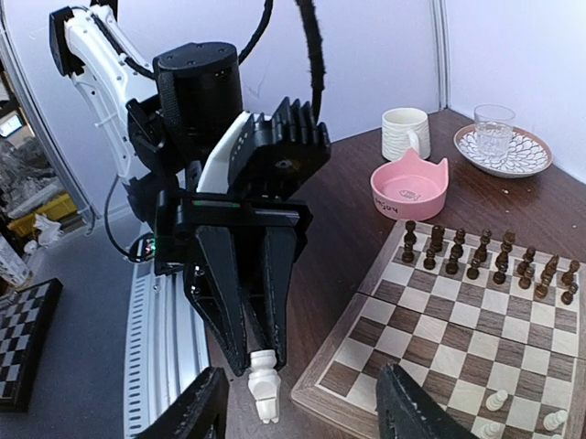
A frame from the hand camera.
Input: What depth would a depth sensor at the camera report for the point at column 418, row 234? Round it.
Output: ~40 centimeters
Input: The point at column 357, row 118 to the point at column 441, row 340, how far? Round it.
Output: ~62 centimeters
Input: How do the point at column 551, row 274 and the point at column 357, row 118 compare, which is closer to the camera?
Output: the point at column 551, row 274
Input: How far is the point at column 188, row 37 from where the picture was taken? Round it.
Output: ~54 centimeters
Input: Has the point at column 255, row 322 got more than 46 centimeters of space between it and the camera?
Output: nope
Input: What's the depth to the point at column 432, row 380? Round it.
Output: ~25 centimeters
